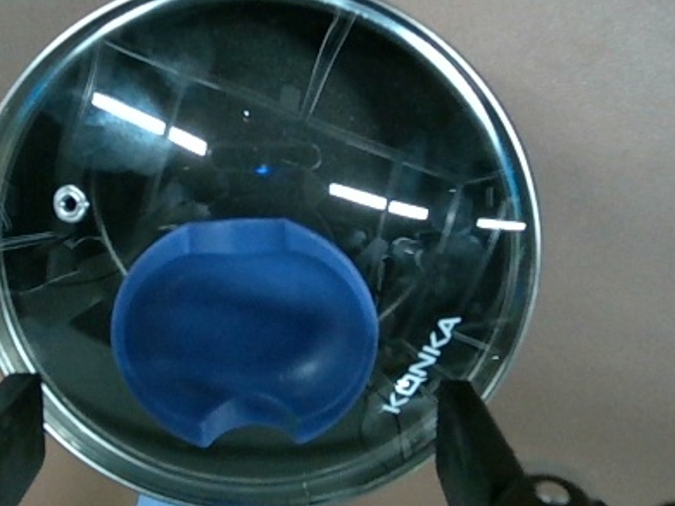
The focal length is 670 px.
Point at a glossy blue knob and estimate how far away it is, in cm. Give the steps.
Location: (242, 328)
Edges: (110, 339), (378, 325)
Apparent size = √((378 - 110)² + (339 - 325)²) = 268 px
True size ≈ 6.4 cm
Depth = focal length · true size / apparent size = 670 · 6.4 / 268 = 16.0 cm
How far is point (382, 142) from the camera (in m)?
0.192
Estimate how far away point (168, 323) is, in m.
0.161
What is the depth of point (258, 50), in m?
0.190
